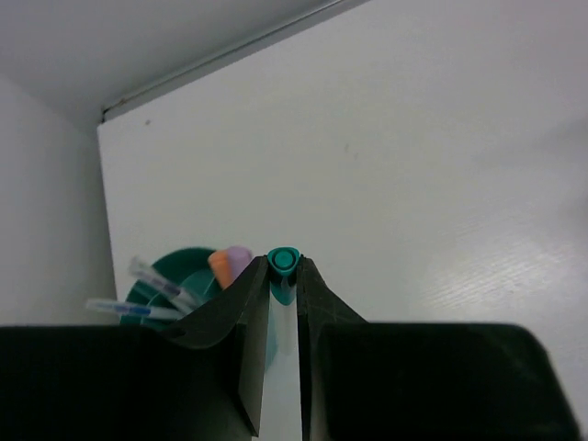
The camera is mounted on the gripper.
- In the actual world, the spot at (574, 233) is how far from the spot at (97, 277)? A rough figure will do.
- Just about 25 inches.
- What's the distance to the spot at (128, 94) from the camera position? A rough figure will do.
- I'd estimate 24 inches.
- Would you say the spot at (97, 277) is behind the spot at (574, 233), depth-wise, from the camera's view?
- yes
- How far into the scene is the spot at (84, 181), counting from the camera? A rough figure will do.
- The depth is 25 inches.
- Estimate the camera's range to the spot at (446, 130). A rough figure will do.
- Around 17 inches.
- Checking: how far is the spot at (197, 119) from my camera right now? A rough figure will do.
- I'd estimate 21 inches.
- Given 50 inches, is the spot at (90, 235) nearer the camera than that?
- yes
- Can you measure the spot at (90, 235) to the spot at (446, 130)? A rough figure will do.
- About 22 inches apart.
